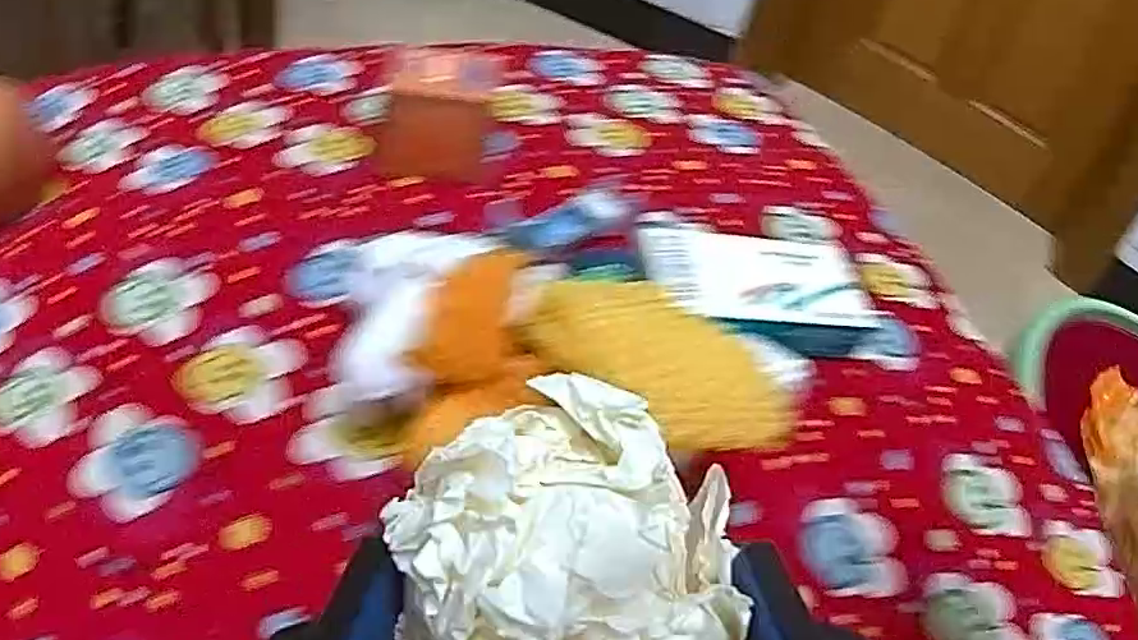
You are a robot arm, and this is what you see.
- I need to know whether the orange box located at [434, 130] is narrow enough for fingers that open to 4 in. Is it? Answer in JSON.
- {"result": true}
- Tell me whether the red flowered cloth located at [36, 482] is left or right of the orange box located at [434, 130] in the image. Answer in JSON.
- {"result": "left"}
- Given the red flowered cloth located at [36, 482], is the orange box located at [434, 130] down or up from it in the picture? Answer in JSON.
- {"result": "up"}
